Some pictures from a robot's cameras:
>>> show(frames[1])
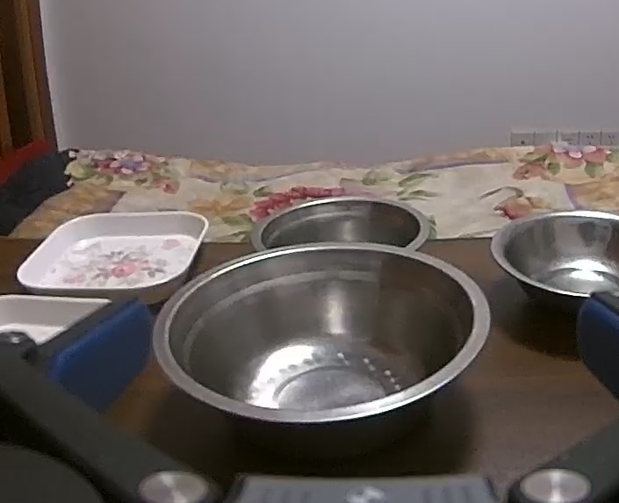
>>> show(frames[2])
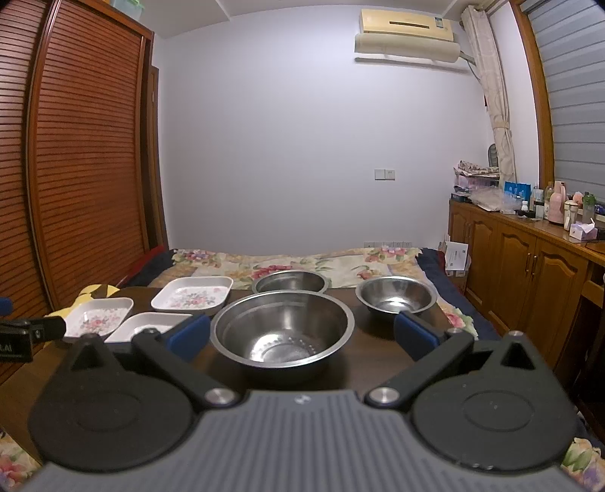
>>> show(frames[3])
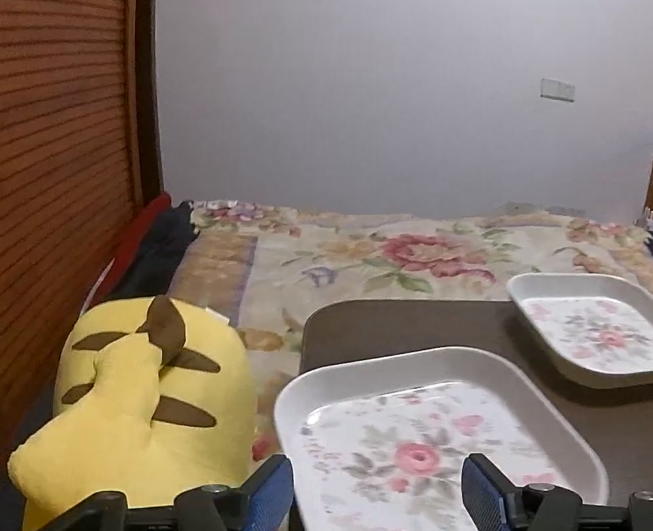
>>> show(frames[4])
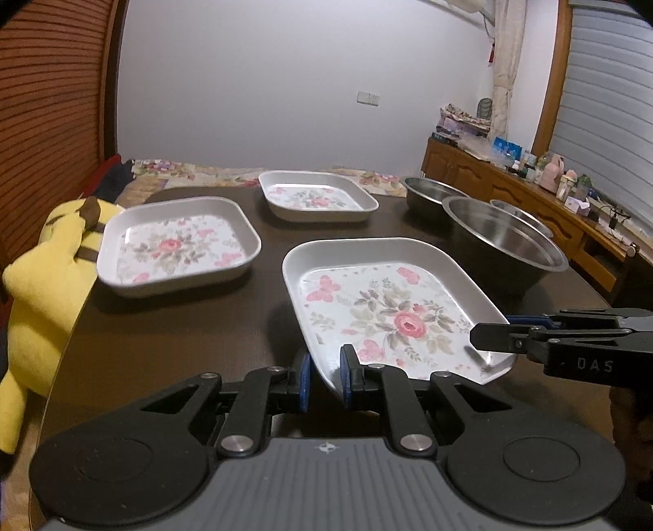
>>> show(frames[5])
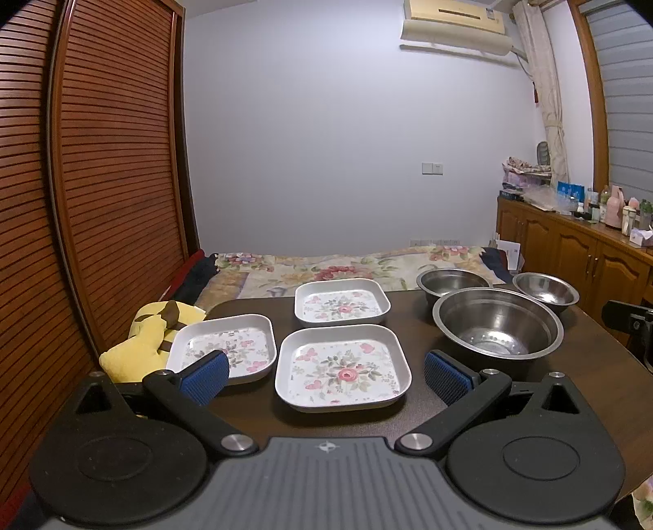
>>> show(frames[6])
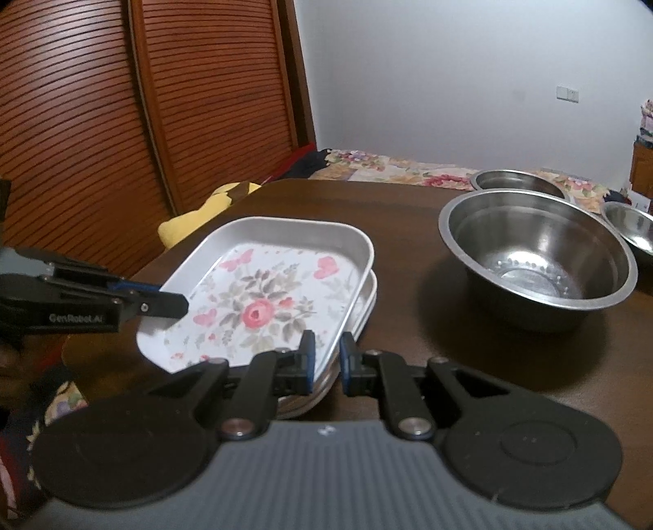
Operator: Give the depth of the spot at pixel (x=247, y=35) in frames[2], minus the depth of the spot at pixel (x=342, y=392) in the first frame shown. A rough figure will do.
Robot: 152 cm.
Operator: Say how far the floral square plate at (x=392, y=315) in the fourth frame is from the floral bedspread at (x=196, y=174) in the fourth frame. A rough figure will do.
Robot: Approx. 127 cm.
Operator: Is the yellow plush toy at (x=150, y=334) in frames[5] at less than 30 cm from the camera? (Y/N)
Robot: N.
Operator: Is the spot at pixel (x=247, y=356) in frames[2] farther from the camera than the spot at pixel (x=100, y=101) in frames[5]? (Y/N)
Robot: N.
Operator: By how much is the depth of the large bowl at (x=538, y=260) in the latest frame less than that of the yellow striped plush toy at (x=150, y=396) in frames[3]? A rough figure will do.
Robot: 14 cm.
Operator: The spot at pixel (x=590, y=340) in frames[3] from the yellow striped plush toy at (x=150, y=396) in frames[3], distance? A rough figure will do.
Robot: Approx. 37 cm.
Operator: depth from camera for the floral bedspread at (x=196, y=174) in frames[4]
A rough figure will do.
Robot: Approx. 118 cm.
